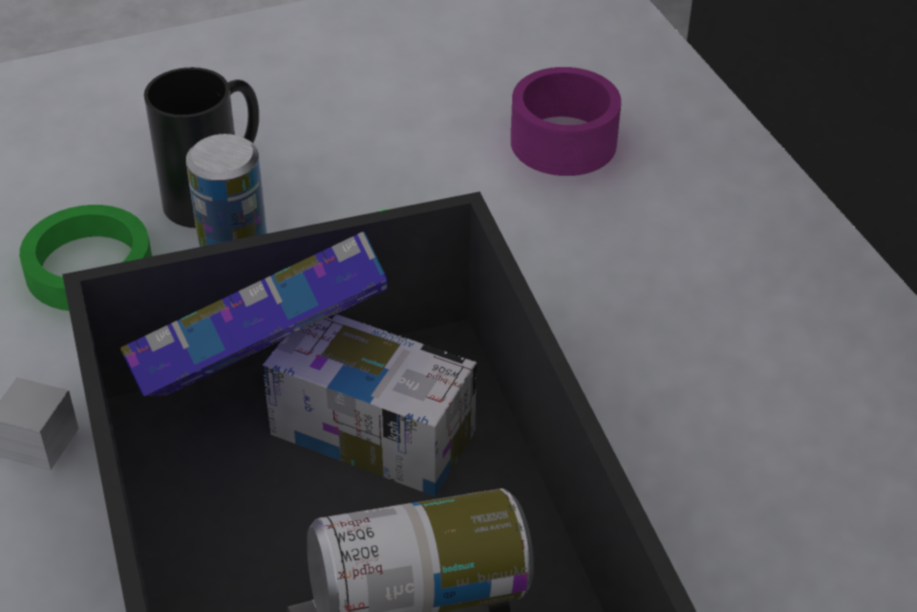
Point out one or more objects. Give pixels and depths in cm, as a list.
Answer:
- box [255, 317]: 96.0 cm

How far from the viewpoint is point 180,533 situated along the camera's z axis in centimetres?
100.3

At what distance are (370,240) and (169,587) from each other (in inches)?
10.99

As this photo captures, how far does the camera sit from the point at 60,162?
4.247 ft

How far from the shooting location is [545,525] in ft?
3.316

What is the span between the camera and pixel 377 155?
1.305 meters

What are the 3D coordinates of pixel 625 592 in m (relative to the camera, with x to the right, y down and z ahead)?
(0.101, 0.174, 0.907)

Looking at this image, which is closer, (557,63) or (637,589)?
(637,589)

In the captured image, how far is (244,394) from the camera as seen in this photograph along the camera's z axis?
43.12 inches

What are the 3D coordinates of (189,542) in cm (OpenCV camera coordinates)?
(-18.0, 15.8, 99.8)

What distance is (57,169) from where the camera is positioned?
1.287 meters

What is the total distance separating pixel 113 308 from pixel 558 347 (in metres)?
0.313

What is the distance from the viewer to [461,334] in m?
1.142

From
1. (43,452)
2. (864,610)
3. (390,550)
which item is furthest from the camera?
(43,452)

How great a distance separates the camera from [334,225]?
3.459 feet

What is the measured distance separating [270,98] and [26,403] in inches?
17.22

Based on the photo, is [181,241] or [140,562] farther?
[181,241]

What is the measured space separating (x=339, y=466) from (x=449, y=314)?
0.163 meters
